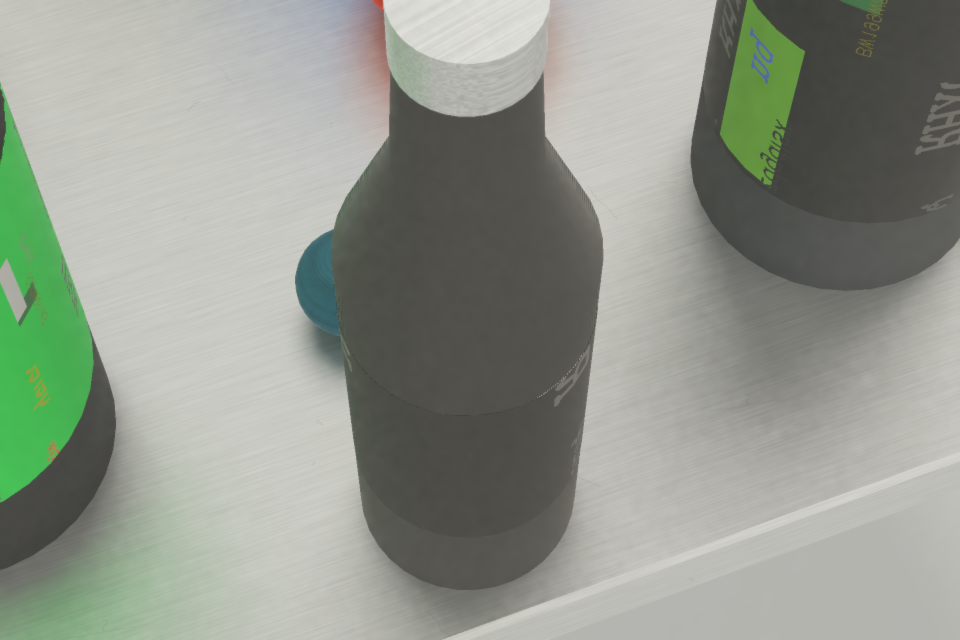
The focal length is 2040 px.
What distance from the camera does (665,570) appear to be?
564mm

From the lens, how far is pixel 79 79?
0.632 meters

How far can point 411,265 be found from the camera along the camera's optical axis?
16.44 inches

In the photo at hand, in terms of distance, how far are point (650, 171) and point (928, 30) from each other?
148mm

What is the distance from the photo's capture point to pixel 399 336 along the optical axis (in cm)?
43.2

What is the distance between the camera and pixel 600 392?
1.916 feet

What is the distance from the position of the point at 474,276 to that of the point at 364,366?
52mm

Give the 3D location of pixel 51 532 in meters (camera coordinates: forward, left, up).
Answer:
(0.558, 0.117, -0.058)

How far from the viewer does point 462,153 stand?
1.262 feet

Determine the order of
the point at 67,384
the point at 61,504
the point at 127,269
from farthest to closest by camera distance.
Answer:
1. the point at 127,269
2. the point at 61,504
3. the point at 67,384

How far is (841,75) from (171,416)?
21.2 centimetres

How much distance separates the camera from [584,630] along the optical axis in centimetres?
135.9

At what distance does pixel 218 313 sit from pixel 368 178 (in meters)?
0.180

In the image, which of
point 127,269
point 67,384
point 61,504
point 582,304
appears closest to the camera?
point 582,304

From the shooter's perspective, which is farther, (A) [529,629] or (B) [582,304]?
(A) [529,629]

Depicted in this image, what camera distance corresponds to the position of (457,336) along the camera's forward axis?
16.81 inches

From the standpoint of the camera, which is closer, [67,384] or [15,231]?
[15,231]

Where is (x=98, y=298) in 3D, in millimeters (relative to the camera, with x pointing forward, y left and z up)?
(597, 112, 6)

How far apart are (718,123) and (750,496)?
105mm

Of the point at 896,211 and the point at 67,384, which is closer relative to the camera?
the point at 67,384

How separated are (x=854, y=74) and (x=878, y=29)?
0.020 meters

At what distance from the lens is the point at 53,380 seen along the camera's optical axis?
50.8 cm

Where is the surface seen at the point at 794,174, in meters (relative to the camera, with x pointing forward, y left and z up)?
(0.553, -0.085, 0.040)
